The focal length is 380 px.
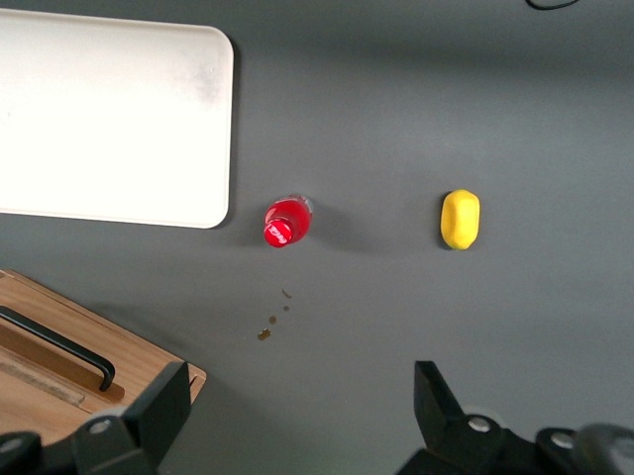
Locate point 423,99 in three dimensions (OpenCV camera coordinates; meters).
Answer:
(0.139, -0.190, 0.521)

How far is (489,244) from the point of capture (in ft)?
1.834

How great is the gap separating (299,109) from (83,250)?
37.9 cm

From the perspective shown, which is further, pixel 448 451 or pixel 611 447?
pixel 611 447

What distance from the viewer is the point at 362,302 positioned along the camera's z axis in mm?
575

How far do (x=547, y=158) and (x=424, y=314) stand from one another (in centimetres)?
28.4

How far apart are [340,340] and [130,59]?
49.8 centimetres

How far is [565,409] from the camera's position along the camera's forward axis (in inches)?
23.97

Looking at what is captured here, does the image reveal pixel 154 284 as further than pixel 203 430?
No

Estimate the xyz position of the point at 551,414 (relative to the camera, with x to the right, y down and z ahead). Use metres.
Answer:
(0.371, 0.285, 0.611)

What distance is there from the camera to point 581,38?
508 mm

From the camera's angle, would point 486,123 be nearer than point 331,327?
Yes

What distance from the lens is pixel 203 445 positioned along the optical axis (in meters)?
0.620

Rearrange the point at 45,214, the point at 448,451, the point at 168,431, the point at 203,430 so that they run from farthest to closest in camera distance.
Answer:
the point at 203,430 → the point at 45,214 → the point at 168,431 → the point at 448,451

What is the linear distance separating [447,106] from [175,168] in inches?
15.27

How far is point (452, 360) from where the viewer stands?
1.944 ft

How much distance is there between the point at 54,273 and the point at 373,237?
47.9 centimetres

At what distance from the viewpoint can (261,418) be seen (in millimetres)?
611

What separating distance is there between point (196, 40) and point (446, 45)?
33.4 centimetres

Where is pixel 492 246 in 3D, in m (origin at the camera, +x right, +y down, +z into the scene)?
(0.252, 0.013, 0.559)

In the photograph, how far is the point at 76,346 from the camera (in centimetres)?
45.3

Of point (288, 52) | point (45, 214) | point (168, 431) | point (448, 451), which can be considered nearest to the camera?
point (448, 451)

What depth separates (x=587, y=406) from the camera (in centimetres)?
60.8
